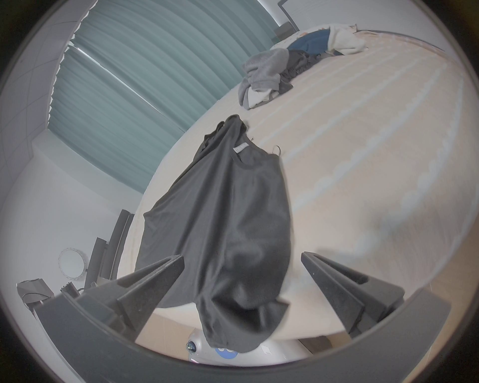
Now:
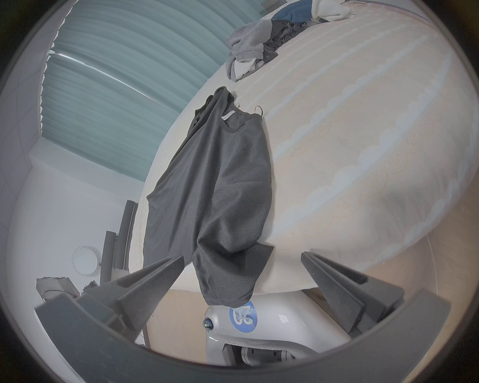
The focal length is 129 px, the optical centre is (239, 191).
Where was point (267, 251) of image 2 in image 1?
[281, 310]
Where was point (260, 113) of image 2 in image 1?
[278, 153]
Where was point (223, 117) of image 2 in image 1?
[235, 149]
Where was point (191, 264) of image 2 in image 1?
[193, 305]
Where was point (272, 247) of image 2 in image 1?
[287, 305]
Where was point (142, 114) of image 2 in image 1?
[148, 126]
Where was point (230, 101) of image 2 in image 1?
[242, 131]
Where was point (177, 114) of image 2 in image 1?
[183, 131]
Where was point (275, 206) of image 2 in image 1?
[294, 262]
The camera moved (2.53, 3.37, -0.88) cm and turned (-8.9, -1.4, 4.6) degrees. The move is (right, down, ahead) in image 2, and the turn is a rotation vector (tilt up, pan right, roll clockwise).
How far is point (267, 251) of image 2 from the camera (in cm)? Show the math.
Same point in image 1: (281, 310)
Lens distortion: too large to triangulate
Depth: about 11.6 cm
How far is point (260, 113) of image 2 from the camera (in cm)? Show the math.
Same point in image 1: (278, 153)
Lens distortion: too large to triangulate
Depth: about 20.4 cm
